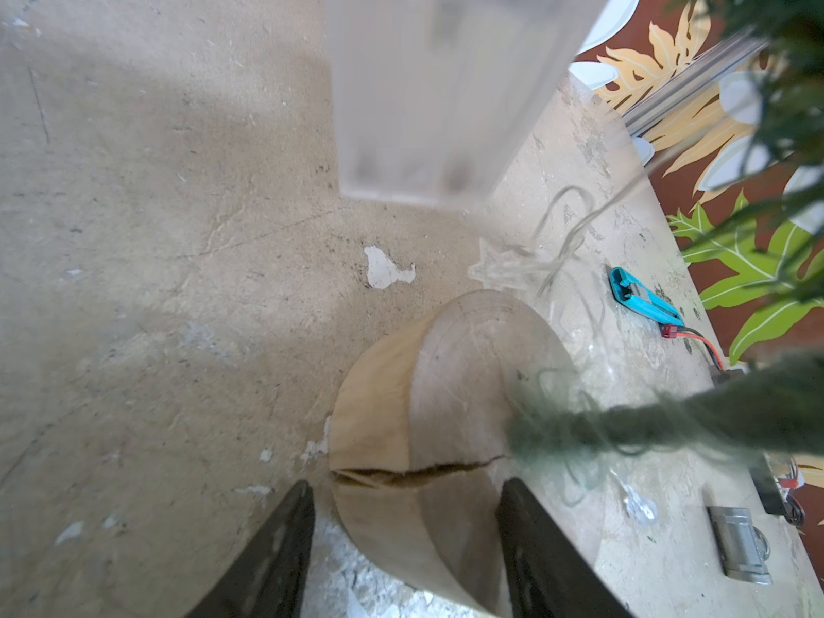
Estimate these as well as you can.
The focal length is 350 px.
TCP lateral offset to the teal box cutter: right: 0.203 meters
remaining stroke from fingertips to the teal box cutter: 0.223 meters
